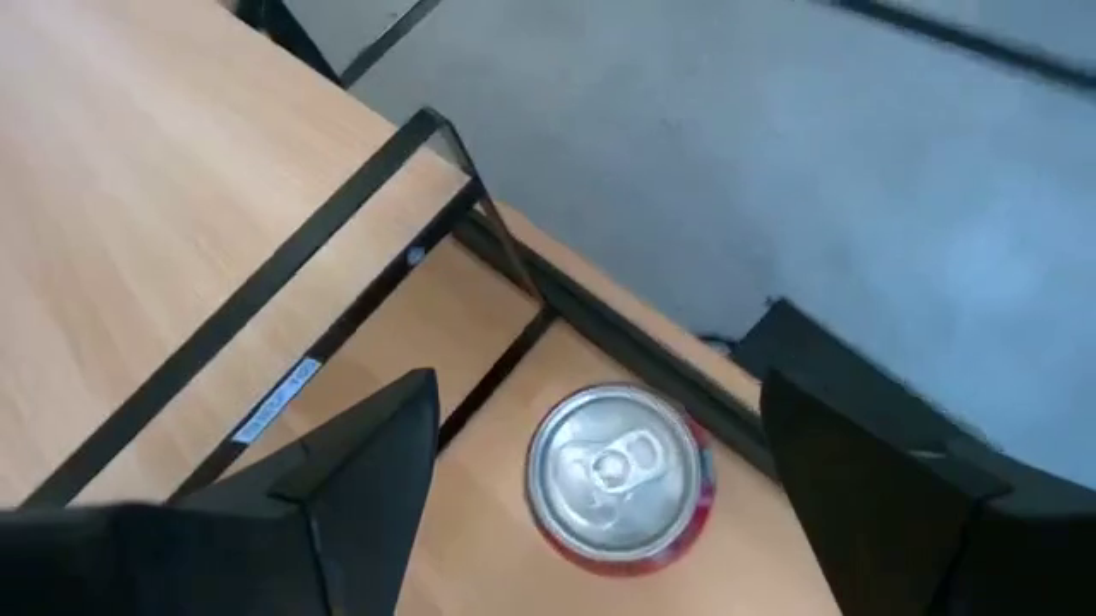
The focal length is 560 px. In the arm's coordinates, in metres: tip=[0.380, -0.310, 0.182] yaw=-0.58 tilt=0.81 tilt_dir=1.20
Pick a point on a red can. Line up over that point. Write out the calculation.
Red can: pixel (619, 473)
Spot straight below the gripper: (624, 453)
Gap right in the picture: about -0.001 m
Gap up in the picture: about -0.006 m
Picture right, in the arm's axes = (cos(yaw), sin(yaw)) = (cos(-0.58), sin(-0.58)) = (0.836, -0.548)
Picture up, in the arm's axes = (-sin(yaw), cos(yaw)) = (0.548, 0.836)
Move = gap right * picture right + gap up * picture up = -0.001 * (0.836, -0.548) + (-0.006) * (0.548, 0.836) = (-0.004, -0.004) m
New position = tip + move = (0.380, -0.310) + (-0.004, -0.004) = (0.376, -0.314) m
Distance to move = sqrt((-0.004)^2 + (-0.004)^2) = 0.006 m
Lined up before moving (within 0.02 m)? 0.006 < 0.02, so yes
